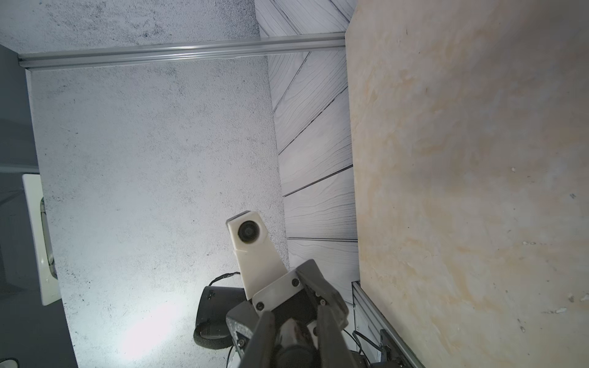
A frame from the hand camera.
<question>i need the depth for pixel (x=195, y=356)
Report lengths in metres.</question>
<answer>Around 0.671 metres.</answer>
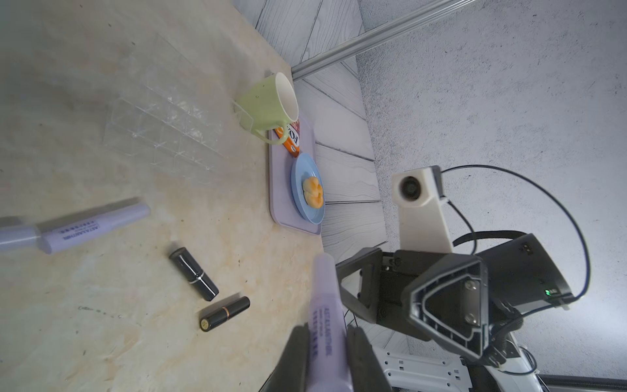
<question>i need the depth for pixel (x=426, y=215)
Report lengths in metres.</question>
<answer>Around 0.193 metres.</answer>
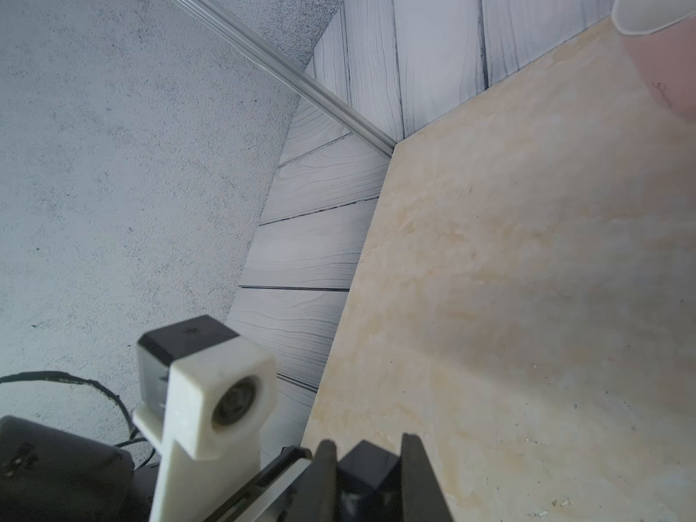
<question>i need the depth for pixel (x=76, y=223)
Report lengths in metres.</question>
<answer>Around 0.482 metres.</answer>
